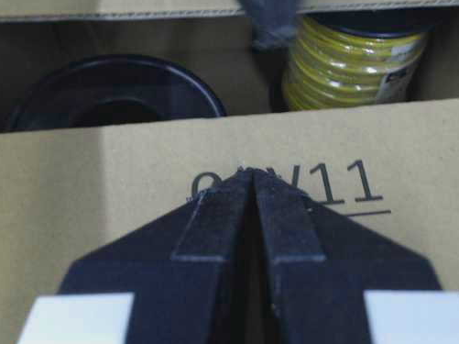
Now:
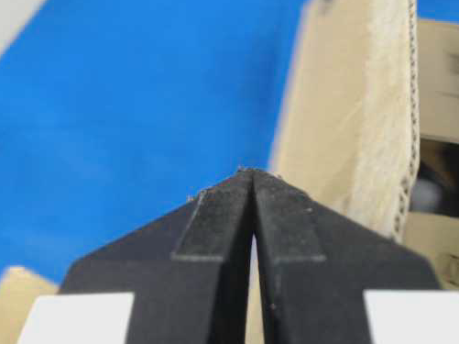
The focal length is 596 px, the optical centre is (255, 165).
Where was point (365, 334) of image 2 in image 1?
on the gripper
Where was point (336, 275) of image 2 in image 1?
on the gripper
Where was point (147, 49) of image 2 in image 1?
out of view
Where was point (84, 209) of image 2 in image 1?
out of view
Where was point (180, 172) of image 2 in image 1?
out of view
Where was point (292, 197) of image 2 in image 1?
on the gripper
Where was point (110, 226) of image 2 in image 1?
out of view
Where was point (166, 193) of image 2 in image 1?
out of view
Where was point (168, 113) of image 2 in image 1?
out of view
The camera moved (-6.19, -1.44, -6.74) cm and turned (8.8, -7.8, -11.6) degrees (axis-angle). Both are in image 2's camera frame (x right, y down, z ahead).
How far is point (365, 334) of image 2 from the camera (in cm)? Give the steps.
Match in image 1: it moves with the camera, so can't triangulate
Depth ≈ 7.9 cm
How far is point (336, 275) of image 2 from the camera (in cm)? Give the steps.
Match in image 1: it moves with the camera, so can't triangulate
Depth ≈ 9.1 cm
